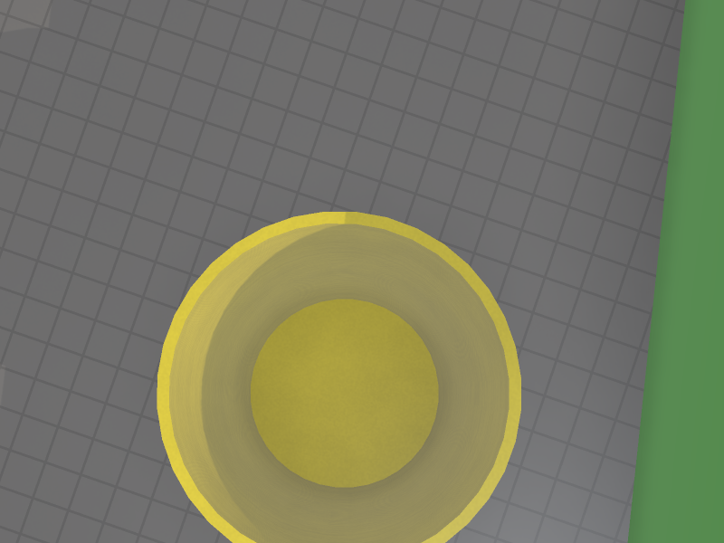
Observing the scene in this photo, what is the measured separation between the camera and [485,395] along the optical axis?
0.512 metres

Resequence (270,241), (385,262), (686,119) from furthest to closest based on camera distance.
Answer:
(686,119)
(385,262)
(270,241)

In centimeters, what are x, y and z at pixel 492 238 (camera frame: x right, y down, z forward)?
(4.0, -1.0, 59.7)

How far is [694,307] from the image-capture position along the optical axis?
51.7 centimetres

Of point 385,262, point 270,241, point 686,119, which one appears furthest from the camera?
point 686,119

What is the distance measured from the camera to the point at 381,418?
1.934 ft

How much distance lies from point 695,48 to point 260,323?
5.87 inches

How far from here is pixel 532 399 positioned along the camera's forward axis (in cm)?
59.4

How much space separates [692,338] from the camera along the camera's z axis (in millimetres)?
514

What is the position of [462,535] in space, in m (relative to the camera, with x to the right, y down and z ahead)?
(0.030, 0.079, 0.591)

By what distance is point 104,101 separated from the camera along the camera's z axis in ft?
1.968

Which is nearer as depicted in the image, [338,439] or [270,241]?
[270,241]

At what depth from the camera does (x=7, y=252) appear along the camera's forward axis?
59.7cm

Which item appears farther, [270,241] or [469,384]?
[469,384]

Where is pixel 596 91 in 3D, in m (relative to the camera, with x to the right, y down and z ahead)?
(0.072, -0.055, 0.599)

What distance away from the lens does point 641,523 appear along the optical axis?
56.8 centimetres

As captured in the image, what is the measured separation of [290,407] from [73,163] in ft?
0.327

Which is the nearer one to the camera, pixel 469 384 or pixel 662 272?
pixel 469 384

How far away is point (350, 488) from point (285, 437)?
2.5 centimetres

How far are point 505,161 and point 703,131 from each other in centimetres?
8.0

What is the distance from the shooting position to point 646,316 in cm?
59.5

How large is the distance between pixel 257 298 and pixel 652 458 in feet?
0.403

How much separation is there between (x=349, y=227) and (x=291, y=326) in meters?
0.109
